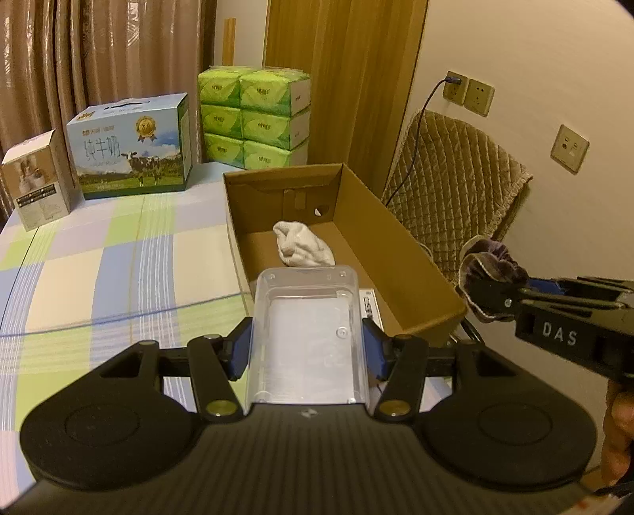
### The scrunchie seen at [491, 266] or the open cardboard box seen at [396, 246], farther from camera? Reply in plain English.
Looking at the scrunchie seen at [491, 266] and the open cardboard box seen at [396, 246], the one further back is the open cardboard box.

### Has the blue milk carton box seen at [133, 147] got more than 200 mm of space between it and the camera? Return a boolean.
True

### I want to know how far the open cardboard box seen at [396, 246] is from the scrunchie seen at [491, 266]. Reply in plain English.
Going straight from the open cardboard box seen at [396, 246] to the scrunchie seen at [491, 266] covers 225 mm.

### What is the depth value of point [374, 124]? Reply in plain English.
The z-distance from the camera to point [374, 124] is 882 mm.

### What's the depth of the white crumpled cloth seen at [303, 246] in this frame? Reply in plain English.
From where the picture was taken, the white crumpled cloth seen at [303, 246] is about 458 mm away.

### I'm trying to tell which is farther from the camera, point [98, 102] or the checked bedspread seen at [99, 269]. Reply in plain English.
Checking point [98, 102] against the checked bedspread seen at [99, 269], the farther from the camera turns out to be point [98, 102].

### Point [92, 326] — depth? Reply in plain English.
The distance between the lens and point [92, 326] is 345 mm.

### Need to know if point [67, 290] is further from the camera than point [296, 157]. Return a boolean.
False

